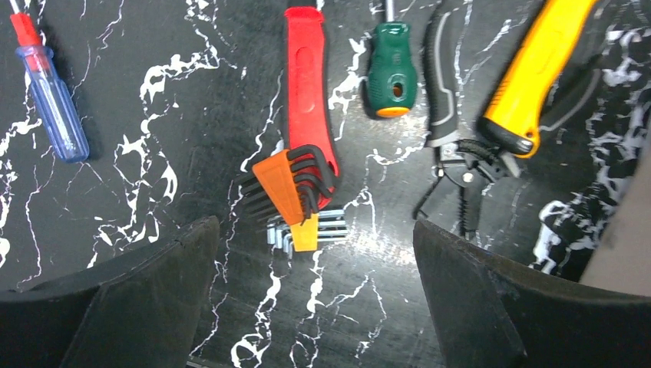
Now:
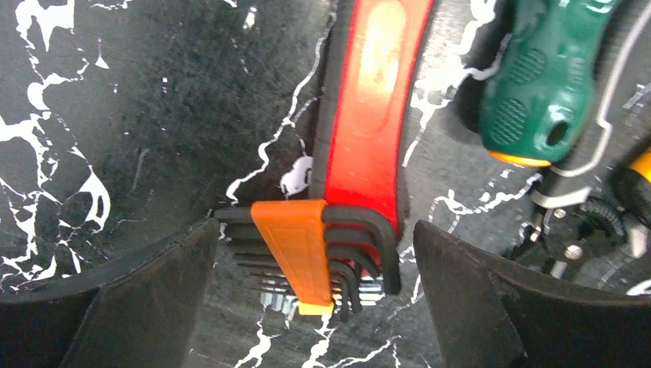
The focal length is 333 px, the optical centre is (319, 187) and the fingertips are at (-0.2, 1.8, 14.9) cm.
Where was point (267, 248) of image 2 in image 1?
[263, 189]
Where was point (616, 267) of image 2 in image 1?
[518, 193]
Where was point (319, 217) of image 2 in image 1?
[285, 156]
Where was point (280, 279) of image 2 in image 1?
[274, 213]
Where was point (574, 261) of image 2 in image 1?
[475, 185]
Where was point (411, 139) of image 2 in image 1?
[340, 120]
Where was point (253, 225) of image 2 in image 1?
[254, 177]
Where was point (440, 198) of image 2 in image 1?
[369, 155]
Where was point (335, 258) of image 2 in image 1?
[299, 183]
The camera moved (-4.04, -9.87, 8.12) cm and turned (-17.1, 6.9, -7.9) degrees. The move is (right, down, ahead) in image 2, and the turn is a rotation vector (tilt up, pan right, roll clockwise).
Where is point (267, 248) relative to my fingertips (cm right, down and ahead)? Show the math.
Same point in image 1: (263, 189)
Lens distortion: small
Without the rotation = (263, 189) rotated by (17.1, -6.9, 7.9) degrees = (224, 74)
Parallax in y = 74 - 248 = -174 px
Pixels from centre = 74 - 187 = -113 px
Depth = (focal length * move down - pixels from centre * move ahead) / parallax = (333 * (-9.87) - (-113) * 8.12) / (-174) = (-3286.71 - (-917.56)) / (-174) = -2369.15 / (-174) = 13.6 cm
Right of the camera = (x - centre x) * depth / focal length = (267 - 319) * 13.6 / 333 = -2.1 cm
Down from the camera = (y - centre y) * depth / focal length = (248 - 187) * 13.6 / 333 = 2.5 cm
Offset = (right, down, depth) - fingertips = (-2.1, 2.5, 13.6) - (-0.2, 1.8, 14.9) = (-1.9, 0.7, -1.3) cm
Between the fingers? yes
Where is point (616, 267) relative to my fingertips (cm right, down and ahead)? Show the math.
Same point in image 1: (518, 193)
Lens distortion: small
Without the rotation = (518, 193) rotated by (17.1, -6.9, 7.9) degrees = (476, 118)
Parallax in y = 118 - 267 = -149 px
Pixels from centre = 118 - 187 = -69 px
Depth = (focal length * move down - pixels from centre * move ahead) / parallax = (333 * (-9.87) - (-69) * 8.12) / (-149) = (-3286.71 - (-560.28)) / (-149) = -2726.43 / (-149) = 18.3 cm
Right of the camera: about 16.6 cm
Down from the camera: about 4.5 cm
Offset = (right, down, depth) - fingertips = (16.6, 4.5, 18.3) - (-0.2, 1.8, 14.9) = (16.8, 2.7, 3.4) cm
Between the fingers? no
